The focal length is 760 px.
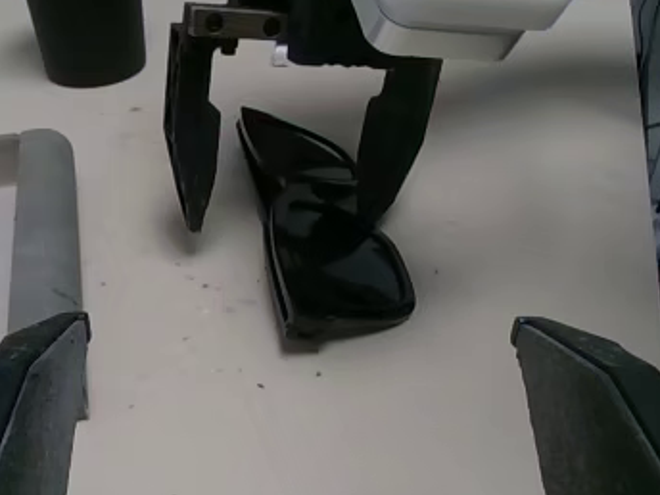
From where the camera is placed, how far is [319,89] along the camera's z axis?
407mm

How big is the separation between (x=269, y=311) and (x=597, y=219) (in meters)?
0.135

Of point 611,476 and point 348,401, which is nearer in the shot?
point 611,476

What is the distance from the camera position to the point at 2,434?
8.1cm

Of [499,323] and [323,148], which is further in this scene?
[323,148]

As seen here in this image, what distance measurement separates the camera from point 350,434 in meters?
0.218

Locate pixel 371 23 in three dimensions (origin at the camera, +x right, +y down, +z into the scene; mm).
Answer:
(10, -55, 189)

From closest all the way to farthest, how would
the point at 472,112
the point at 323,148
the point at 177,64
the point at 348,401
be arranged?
the point at 348,401 < the point at 177,64 < the point at 323,148 < the point at 472,112

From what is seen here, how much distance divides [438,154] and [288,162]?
0.072 m

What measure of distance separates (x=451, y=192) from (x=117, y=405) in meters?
0.167

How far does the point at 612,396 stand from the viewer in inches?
3.71

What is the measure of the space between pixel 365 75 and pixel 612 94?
0.124m

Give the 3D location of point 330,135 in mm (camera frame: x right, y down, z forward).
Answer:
(0, -54, 365)

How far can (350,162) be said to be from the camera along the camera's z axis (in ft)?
1.081

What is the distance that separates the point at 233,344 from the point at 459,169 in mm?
142

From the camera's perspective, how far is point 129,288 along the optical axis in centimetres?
27.0

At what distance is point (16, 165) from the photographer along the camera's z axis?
315 mm

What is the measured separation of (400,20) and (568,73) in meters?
0.261

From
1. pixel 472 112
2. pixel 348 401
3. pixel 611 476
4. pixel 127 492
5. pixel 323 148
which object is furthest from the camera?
pixel 472 112

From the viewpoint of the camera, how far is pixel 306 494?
201 millimetres

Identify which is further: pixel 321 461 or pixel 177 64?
pixel 177 64

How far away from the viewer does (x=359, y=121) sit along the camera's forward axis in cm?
37.6

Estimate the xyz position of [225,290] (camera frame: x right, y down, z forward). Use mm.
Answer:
(-38, 15, 270)
